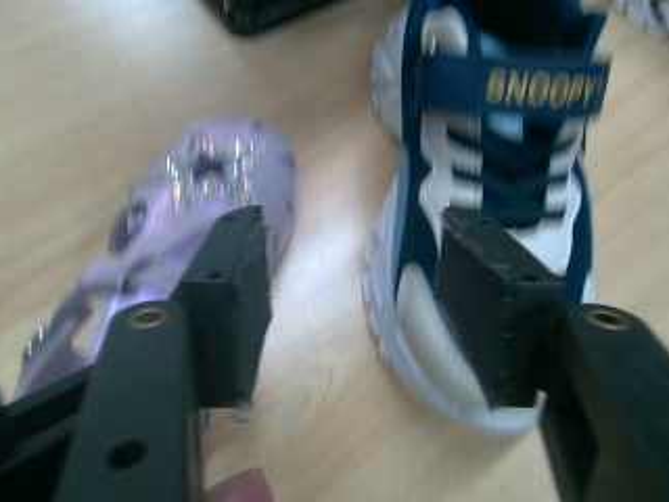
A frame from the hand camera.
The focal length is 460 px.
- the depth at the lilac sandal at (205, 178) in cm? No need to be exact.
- About 17 cm.
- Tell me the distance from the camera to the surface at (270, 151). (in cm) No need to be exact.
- About 19 cm.
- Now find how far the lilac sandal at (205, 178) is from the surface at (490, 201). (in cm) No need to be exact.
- About 11 cm.
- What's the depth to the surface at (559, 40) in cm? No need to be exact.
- About 18 cm.
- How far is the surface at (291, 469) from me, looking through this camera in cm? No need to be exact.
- About 18 cm.
